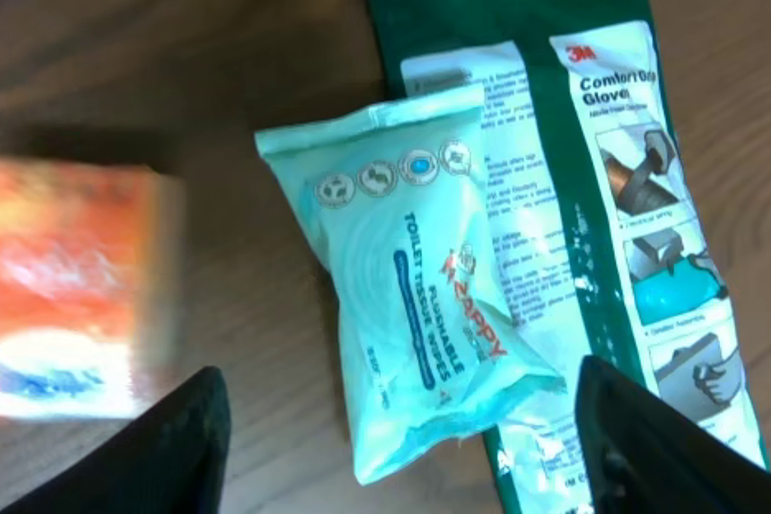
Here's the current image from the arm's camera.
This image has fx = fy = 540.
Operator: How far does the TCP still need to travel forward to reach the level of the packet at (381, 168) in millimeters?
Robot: Approximately 109 mm.
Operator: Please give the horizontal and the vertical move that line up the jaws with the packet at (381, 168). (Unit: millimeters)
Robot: Roughly 5 mm to the left and 7 mm up.
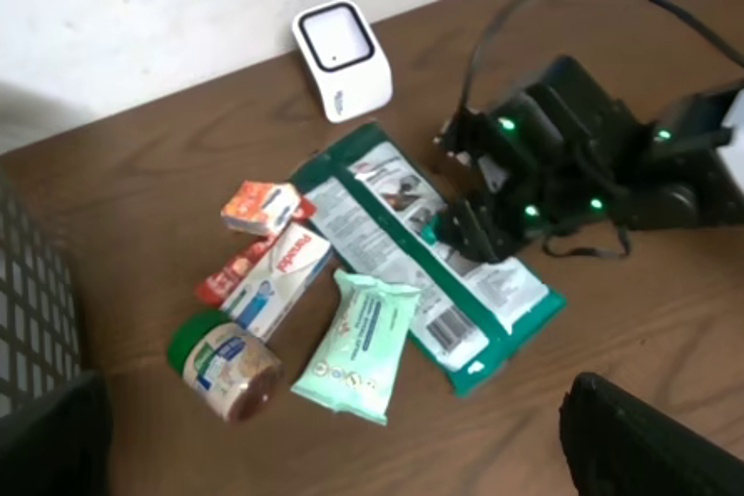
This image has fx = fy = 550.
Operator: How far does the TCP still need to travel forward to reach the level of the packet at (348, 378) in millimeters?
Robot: Approximately 291 mm.
